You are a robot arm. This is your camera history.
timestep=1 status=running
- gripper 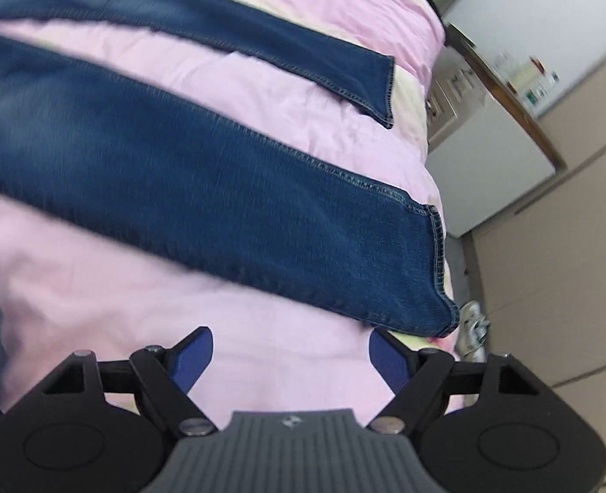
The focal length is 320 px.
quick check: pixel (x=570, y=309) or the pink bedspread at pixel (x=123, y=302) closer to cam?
The pink bedspread at pixel (x=123, y=302).
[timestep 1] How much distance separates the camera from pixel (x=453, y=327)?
31.9 cm.
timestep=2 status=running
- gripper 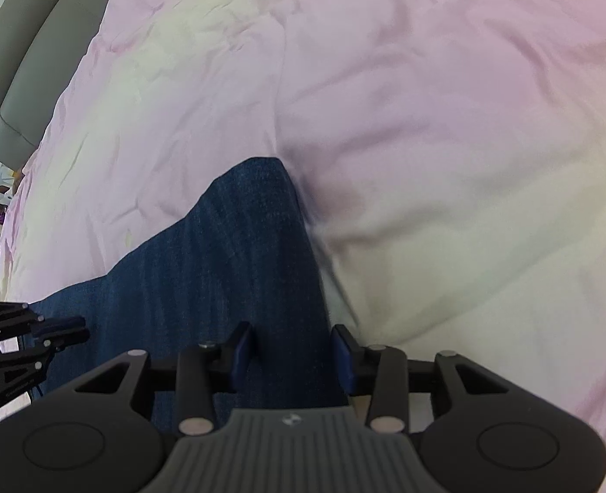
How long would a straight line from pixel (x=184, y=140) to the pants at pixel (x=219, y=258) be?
14.7 cm.
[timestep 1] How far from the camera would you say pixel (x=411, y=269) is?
34.1 cm.
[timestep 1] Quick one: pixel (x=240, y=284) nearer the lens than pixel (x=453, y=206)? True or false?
True.
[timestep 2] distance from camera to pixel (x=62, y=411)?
5.0 cm.
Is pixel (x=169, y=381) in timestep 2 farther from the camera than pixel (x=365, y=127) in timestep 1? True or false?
False.
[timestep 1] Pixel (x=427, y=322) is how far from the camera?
30.9 cm.
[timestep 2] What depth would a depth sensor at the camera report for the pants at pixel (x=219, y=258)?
17.0 cm.
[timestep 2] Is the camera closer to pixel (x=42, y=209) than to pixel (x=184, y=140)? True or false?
False.
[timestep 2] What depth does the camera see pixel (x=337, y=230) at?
16.1 cm.
